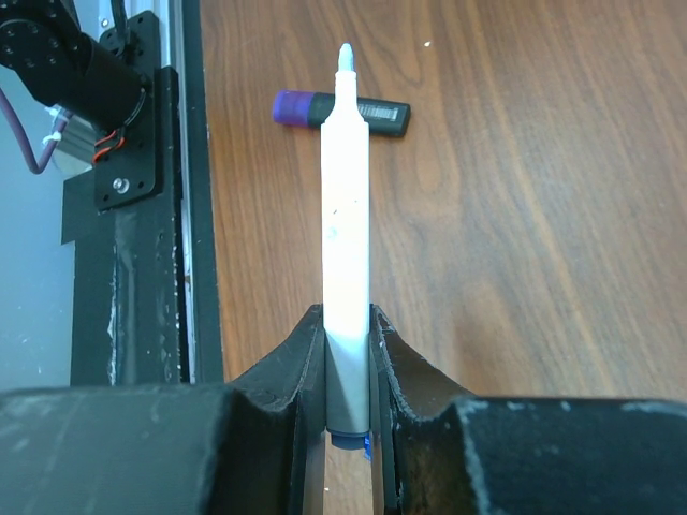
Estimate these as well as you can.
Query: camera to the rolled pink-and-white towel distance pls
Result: not visible
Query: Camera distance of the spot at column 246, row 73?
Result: approx. 361 mm
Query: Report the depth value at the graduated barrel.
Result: no graduated barrel visible
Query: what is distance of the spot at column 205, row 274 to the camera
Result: approx. 333 mm
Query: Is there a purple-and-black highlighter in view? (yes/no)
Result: yes
